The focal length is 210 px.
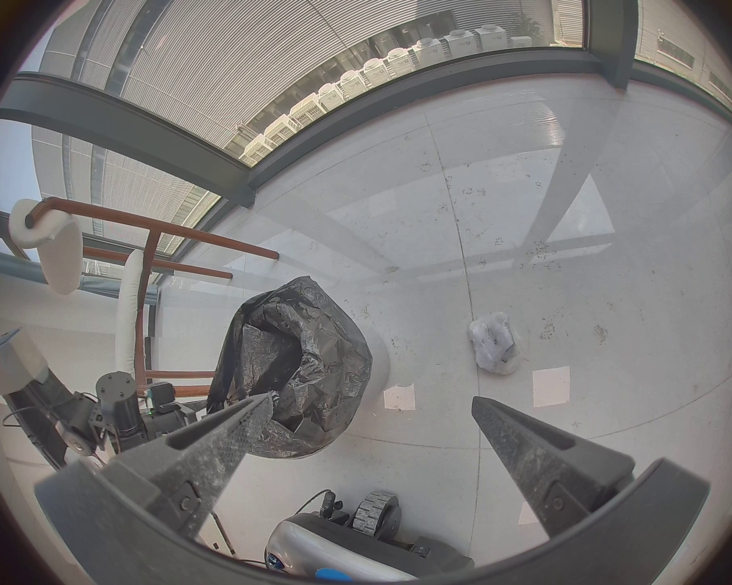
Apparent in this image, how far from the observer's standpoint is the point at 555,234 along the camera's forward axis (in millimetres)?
318

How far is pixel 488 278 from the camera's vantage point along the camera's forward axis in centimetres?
37.8

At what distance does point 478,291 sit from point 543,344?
16.3 cm

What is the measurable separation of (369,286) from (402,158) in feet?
1.208

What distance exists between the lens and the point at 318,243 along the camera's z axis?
0.612 meters

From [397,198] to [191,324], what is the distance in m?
1.365

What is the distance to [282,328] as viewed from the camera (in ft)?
1.026

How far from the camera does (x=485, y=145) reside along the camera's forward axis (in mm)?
409

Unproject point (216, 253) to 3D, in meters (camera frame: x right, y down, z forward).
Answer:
(-0.821, -0.216, 1.005)

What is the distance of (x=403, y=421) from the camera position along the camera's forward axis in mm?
413

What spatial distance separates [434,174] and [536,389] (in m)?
0.521

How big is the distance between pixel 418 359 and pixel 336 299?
25.7 cm

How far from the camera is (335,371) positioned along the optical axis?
9.65 inches

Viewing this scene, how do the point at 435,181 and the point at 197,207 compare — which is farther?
the point at 197,207

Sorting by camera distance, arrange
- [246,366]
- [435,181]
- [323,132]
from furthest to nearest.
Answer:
[323,132]
[435,181]
[246,366]

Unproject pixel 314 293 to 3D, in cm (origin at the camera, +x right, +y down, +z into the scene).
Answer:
(-7.5, 0.2, 30.0)

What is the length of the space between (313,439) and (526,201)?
1.861 feet

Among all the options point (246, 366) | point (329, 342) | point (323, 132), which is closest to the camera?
point (329, 342)

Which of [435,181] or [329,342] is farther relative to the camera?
[435,181]

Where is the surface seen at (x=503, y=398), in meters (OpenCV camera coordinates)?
(0.260, 0.202, 0.326)

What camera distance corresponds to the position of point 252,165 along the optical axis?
2.733 feet

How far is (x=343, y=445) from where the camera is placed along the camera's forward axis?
1.551 ft

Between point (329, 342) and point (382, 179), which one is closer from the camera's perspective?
point (329, 342)
